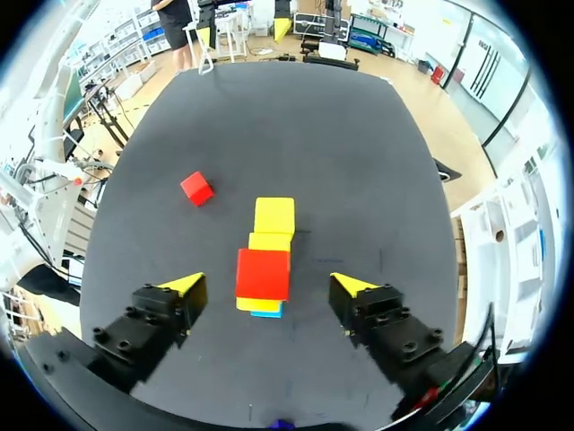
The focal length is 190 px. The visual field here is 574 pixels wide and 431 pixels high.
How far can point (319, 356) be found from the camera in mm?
171

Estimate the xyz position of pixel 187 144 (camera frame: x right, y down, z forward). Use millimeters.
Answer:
(-157, -118, 299)

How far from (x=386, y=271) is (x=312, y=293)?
0.102m

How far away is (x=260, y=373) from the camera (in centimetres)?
16.4

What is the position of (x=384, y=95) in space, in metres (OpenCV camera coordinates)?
(0.279, -0.295, 0.365)

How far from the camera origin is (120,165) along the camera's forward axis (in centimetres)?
29.2

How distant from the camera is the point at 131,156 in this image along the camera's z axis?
29.9 centimetres

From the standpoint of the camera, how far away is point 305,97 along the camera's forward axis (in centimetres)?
34.4

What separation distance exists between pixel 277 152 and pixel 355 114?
0.193 metres

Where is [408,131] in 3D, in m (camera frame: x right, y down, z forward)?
(0.286, -0.169, 0.311)

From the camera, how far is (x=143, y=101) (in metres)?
1.717

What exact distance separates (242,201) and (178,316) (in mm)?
194

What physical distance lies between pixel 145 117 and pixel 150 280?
38.7cm

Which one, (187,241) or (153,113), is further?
(153,113)

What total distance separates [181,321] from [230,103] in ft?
1.269

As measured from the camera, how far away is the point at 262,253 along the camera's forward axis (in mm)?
120

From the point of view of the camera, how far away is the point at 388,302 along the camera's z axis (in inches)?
2.51

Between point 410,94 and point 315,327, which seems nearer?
point 315,327

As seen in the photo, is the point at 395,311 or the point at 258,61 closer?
the point at 395,311

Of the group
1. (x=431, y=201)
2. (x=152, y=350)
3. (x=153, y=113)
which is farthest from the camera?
(x=153, y=113)

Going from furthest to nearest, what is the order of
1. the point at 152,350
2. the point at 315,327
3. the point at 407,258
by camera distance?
the point at 407,258
the point at 315,327
the point at 152,350

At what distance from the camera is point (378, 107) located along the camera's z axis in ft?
1.114

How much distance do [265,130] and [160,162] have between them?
0.193 meters
